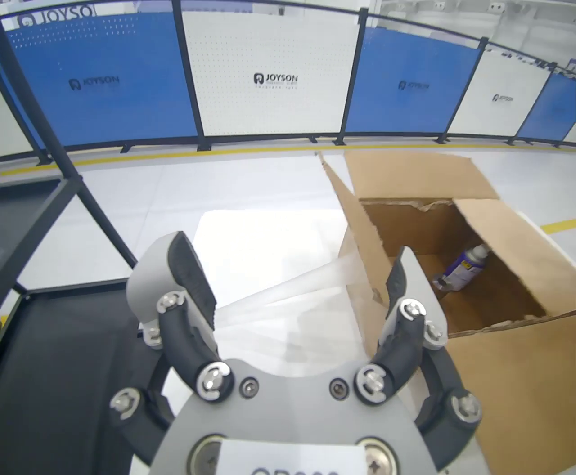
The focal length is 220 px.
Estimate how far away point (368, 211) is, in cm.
37.6
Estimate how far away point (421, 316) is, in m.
0.080
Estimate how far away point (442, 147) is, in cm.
230.5
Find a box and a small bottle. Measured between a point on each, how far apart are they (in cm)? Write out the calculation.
Box: pixel (415, 174), depth ~ 39.8 cm
Small bottle: pixel (462, 267), depth ~ 38.5 cm
Gap in the image plane ~ 19.2 cm
Depth gap = 39.8 - 38.5 = 1.3 cm
Distance = sqrt(gap in the image plane**2 + depth gap**2) = sqrt(19.2**2 + 1.3**2) = 19.2 cm
